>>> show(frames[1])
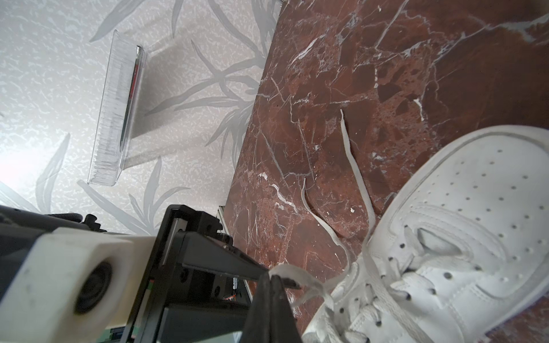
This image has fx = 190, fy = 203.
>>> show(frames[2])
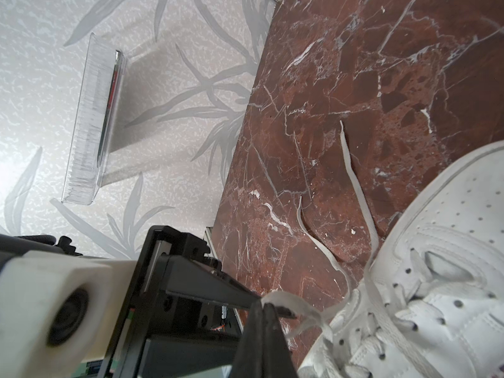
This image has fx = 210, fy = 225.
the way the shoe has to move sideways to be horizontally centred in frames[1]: left.
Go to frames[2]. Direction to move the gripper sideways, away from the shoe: left.
